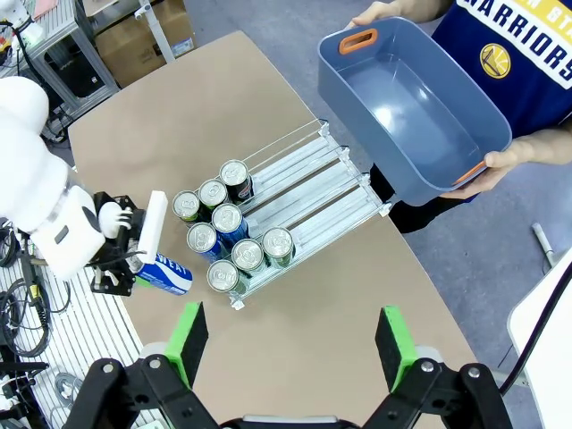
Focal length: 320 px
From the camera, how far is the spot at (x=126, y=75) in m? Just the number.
1.765
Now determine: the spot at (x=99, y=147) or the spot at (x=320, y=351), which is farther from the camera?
spot at (x=99, y=147)
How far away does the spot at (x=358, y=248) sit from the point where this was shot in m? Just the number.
0.656
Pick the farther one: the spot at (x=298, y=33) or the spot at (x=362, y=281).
spot at (x=298, y=33)
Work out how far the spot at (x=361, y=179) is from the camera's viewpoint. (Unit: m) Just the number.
0.689
